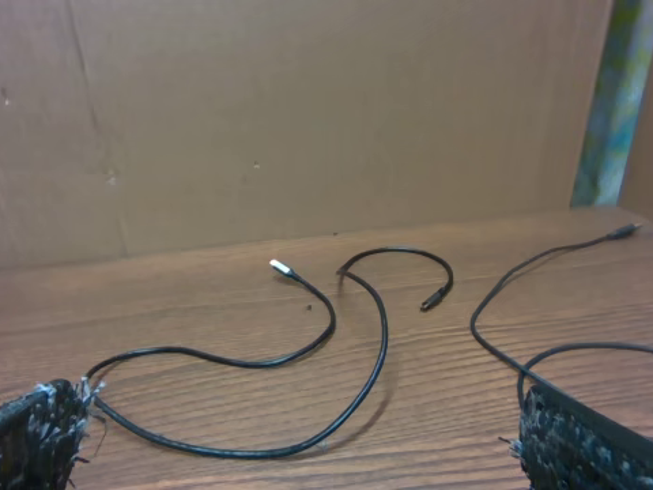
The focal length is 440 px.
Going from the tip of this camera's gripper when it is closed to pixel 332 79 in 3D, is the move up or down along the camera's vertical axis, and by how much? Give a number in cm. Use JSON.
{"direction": "up", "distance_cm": 24.5}

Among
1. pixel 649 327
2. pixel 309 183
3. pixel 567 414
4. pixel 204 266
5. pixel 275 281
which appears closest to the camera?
pixel 567 414

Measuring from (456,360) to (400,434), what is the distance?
97 mm

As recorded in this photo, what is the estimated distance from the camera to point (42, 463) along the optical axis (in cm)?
7.6

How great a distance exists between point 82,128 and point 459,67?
48.9cm

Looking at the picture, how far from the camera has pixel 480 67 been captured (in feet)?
1.905

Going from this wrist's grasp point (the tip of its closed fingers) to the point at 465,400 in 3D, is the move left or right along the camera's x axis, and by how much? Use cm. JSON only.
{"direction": "right", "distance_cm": 11.1}

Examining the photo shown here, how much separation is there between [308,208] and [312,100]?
0.148 m

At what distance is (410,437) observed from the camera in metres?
0.314

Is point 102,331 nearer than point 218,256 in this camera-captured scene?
Yes

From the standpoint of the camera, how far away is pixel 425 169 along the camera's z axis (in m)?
0.628

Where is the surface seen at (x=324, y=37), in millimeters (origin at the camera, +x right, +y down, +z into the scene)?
(-3, -255, 540)

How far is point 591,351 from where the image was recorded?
0.386 metres

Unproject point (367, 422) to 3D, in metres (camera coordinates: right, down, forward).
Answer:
(0.030, 0.131, 0.329)

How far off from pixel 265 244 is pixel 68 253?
277 millimetres

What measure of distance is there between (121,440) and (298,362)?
0.498 feet

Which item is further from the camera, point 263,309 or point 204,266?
point 204,266

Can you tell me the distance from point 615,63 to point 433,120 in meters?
0.267

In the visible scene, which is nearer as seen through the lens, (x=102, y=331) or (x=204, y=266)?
(x=102, y=331)

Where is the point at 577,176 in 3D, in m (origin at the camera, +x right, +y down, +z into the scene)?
(0.377, -0.104, 0.676)

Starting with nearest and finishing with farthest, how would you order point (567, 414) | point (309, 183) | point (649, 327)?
point (567, 414), point (649, 327), point (309, 183)

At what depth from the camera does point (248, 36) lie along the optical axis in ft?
1.732

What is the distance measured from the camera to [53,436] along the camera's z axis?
0.078 metres

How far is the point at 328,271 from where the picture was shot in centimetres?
54.0

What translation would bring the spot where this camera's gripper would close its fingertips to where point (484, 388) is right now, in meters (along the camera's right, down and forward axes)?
(0.129, 0.079, 0.259)

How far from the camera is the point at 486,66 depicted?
58.1cm

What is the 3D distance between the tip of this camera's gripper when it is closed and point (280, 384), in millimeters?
287
